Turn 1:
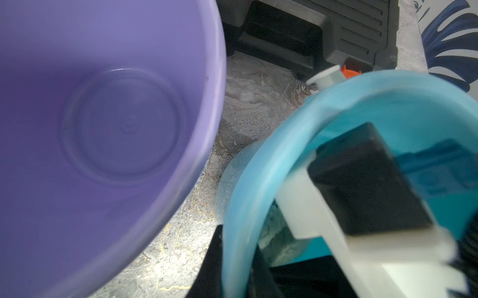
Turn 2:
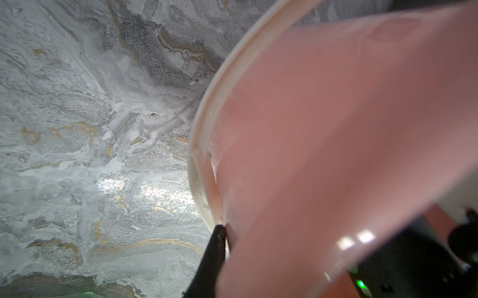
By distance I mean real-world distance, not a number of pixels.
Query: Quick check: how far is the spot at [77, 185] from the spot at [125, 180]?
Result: Straight line: 4.3 centimetres.
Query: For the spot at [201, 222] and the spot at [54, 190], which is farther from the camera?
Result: The spot at [201, 222] is further away.
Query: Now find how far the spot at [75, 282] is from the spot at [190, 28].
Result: My estimate is 30.0 centimetres.
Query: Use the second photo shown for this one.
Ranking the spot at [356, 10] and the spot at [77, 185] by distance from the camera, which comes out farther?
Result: The spot at [356, 10], it's more distant.
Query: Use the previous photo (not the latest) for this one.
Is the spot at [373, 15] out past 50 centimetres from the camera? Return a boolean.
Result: false
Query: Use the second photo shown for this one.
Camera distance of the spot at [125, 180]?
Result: Estimated at 19.0 centimetres.
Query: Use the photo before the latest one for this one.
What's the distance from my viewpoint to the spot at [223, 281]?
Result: Maybe 6.3 centimetres.
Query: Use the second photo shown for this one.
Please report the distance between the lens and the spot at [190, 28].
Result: Looks like 18.4 centimetres.
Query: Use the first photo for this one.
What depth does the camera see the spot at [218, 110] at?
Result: I'd estimate 7.2 centimetres.
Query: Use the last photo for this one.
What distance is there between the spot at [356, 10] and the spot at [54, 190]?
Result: My estimate is 45.8 centimetres.
